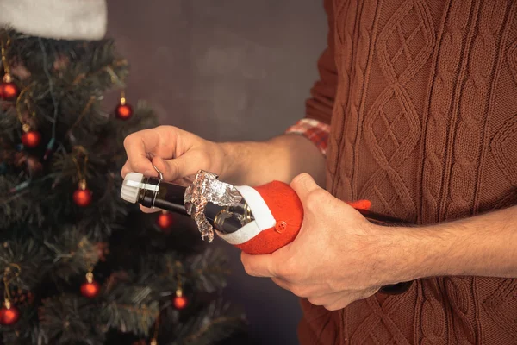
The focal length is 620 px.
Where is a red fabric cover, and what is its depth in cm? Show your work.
Position in the image: (281, 212)
Edges: (238, 247), (367, 200)
Size in pixels = √((367 − 238)² + (247 − 200)²) = 137 px
Actual size ≈ 13.6 cm
Depth = focal length × actual size / size in pixels = 620 × 13.6 / 137 = 61.5 cm
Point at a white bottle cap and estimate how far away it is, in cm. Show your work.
Position in the image: (132, 186)
Edges: (127, 201), (136, 172)
Size in pixels = √((136 − 127)² + (201 − 172)²) = 30 px
Actual size ≈ 3.1 cm
Depth = focal length × actual size / size in pixels = 620 × 3.1 / 30 = 64.1 cm
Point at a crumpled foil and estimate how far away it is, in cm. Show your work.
Position in the image: (208, 195)
Edges: (201, 236), (216, 175)
Size in pixels = √((216 − 201)² + (236 − 175)²) = 63 px
Actual size ≈ 6.1 cm
Depth = focal length × actual size / size in pixels = 620 × 6.1 / 63 = 60.0 cm
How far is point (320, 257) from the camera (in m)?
0.605
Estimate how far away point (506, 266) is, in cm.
61.8
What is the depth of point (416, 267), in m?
0.626
